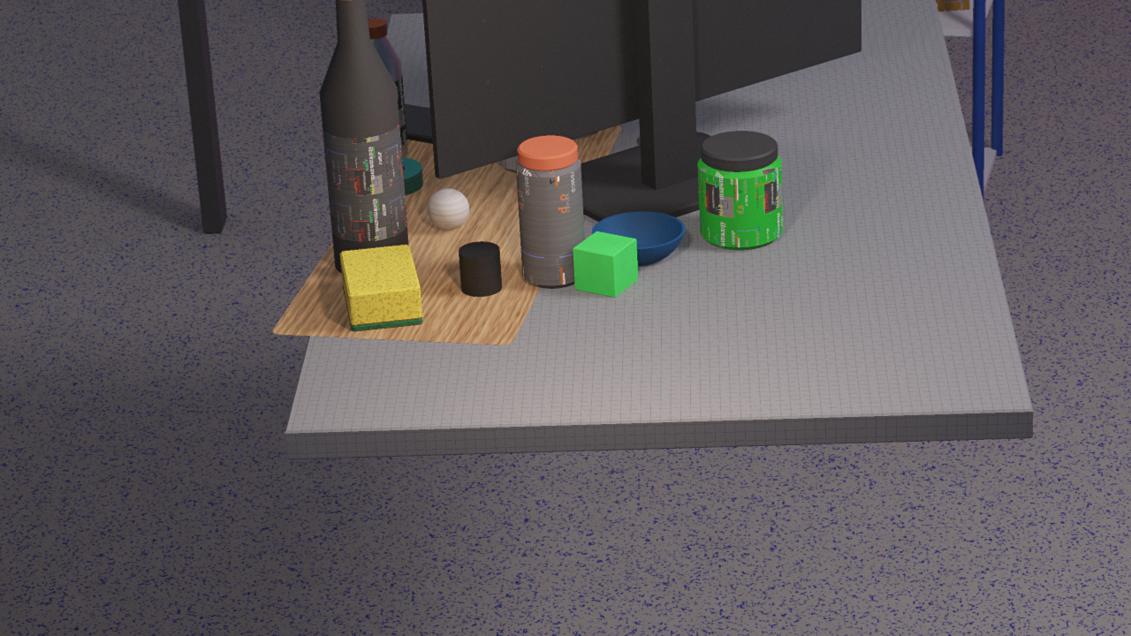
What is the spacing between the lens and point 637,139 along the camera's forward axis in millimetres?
3281

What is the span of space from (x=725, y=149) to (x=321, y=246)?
205.9 cm

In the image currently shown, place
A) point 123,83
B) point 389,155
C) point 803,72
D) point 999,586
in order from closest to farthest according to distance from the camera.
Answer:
1. point 389,155
2. point 803,72
3. point 999,586
4. point 123,83

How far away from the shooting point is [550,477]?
4.203m

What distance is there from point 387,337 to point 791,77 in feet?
2.555

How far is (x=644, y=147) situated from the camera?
10.291 feet

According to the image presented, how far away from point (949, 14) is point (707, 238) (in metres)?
1.979

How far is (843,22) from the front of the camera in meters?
3.251

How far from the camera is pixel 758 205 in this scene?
2993 mm

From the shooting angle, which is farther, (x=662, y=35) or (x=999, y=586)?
(x=999, y=586)

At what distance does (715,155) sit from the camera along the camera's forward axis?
2.983 m

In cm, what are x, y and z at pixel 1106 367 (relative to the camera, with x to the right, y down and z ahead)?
(79.7, 7.2, 442.8)

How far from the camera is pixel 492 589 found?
393.0 centimetres

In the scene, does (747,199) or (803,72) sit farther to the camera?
(803,72)

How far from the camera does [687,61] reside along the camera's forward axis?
10.200 feet

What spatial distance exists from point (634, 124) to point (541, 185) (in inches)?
18.00

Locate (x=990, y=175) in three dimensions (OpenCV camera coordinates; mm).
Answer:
(721, -242, 5106)

